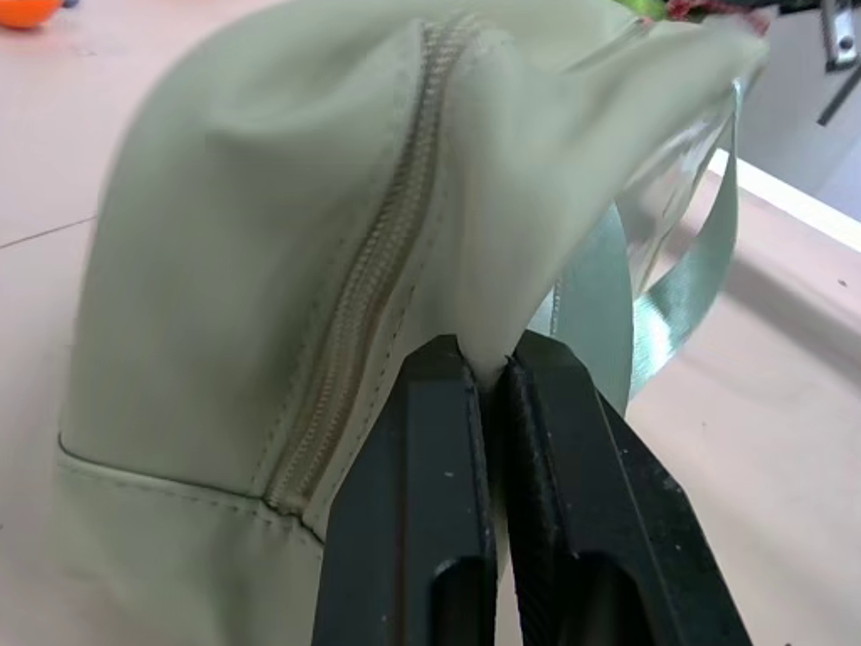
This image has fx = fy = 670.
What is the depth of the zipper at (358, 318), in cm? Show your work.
True size ≈ 8.8 cm
Edge pixels: (293, 512), (460, 18)
Apparent size = √((460 - 293)² + (512 - 18)²) = 521 px
Depth = focal length × true size / apparent size = 670 × 8.8 / 521 = 11.3 cm
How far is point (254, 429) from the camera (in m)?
0.115
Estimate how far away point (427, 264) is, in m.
0.102
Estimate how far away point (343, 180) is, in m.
0.103
